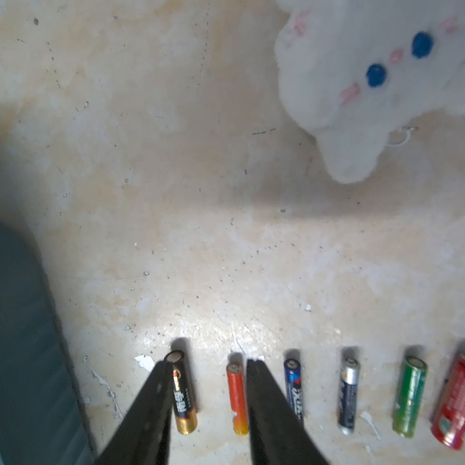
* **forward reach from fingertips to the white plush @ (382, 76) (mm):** 45
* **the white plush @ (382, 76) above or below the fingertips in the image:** above
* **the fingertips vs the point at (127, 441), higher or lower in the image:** higher
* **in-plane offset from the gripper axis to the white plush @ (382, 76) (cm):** right by 6.1; up by 9.2
